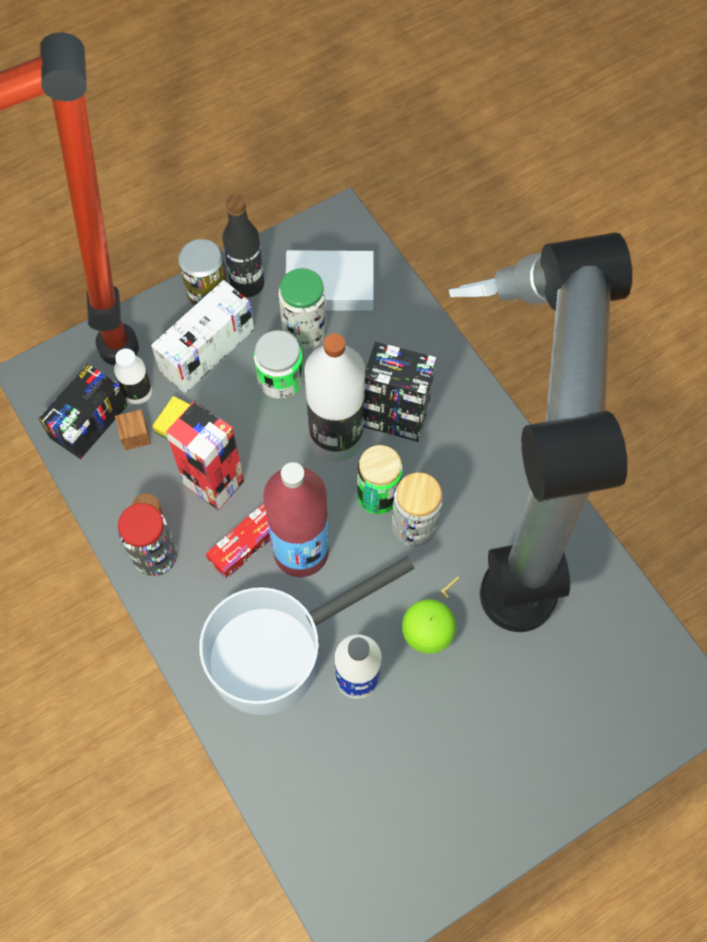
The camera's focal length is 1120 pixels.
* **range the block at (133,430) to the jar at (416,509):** 0.49 meters
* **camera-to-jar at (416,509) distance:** 1.65 meters
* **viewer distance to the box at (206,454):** 1.61 meters
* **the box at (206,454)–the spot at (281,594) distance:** 0.23 meters
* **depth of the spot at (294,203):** 2.86 meters
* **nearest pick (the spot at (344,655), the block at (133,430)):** the spot at (344,655)
